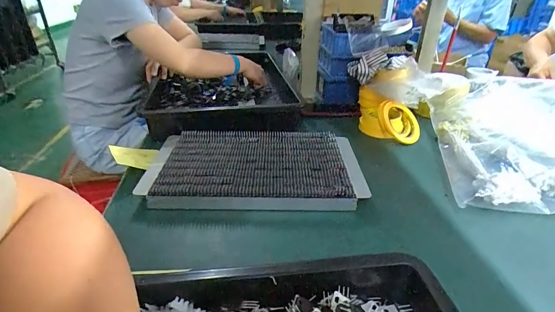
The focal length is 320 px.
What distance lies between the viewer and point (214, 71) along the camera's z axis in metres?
0.898

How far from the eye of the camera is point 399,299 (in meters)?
0.326

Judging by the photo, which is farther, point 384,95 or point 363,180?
point 384,95

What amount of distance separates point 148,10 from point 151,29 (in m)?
0.059

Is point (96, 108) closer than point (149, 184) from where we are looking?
No

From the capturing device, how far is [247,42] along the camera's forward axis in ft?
5.943

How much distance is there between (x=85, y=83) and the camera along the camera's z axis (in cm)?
95.4

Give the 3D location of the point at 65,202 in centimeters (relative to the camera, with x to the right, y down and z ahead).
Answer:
(-18.6, 4.1, 28.1)

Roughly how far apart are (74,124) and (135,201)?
63.7cm

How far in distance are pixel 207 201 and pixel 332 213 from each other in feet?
0.656

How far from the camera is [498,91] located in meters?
0.779

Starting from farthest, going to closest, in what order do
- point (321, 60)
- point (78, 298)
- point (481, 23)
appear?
point (481, 23)
point (321, 60)
point (78, 298)

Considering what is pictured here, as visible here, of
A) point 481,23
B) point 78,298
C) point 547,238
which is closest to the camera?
point 78,298

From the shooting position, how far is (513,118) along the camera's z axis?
760 millimetres

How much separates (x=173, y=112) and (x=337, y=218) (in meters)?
0.428

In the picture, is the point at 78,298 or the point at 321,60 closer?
the point at 78,298

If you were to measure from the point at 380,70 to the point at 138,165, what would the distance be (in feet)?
2.055

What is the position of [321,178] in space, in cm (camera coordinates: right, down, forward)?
(7.5, 3.8, 54.9)

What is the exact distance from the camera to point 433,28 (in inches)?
39.31

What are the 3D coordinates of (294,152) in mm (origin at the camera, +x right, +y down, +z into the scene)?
(33, -7, 626)

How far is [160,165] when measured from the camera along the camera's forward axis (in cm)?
59.7

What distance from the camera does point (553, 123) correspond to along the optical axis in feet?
2.428

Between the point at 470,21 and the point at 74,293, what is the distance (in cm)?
215.6
